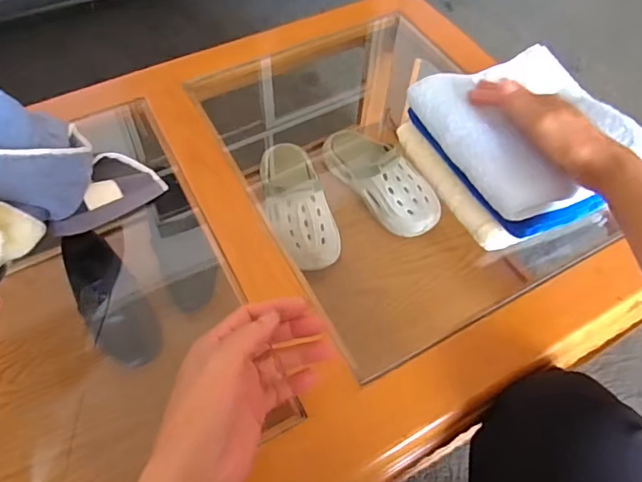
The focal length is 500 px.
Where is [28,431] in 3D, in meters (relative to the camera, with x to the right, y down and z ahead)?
(-0.429, 0.277, 0.734)

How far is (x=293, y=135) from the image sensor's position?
1168 mm

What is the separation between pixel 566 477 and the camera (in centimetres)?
38.3

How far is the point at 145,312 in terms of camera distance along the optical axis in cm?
76.3

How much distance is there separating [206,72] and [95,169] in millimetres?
211

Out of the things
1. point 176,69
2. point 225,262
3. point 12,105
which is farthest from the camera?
point 176,69

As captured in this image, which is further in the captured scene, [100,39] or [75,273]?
[100,39]

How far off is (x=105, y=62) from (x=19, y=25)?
0.23 m

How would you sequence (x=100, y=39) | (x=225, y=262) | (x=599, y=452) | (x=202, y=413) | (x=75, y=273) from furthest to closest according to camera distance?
(x=100, y=39)
(x=75, y=273)
(x=225, y=262)
(x=599, y=452)
(x=202, y=413)

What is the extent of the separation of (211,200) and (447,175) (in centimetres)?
25.8

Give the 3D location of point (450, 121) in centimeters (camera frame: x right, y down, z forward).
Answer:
(12.9, -12.0, 49.8)

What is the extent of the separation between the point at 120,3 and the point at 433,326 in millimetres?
1104

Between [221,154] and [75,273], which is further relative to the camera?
[75,273]

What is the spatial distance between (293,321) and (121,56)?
1.21 m

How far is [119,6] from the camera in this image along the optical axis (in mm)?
1237

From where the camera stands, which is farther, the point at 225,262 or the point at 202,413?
the point at 225,262

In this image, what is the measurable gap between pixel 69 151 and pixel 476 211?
0.41 meters

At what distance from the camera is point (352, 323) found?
858 mm

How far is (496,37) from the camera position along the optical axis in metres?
1.35

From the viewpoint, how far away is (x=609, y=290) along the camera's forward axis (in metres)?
0.51

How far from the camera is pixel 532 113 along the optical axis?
439mm

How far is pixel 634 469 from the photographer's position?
1.247 ft

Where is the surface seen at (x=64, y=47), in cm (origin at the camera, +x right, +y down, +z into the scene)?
(-65.3, -49.3, 121.3)
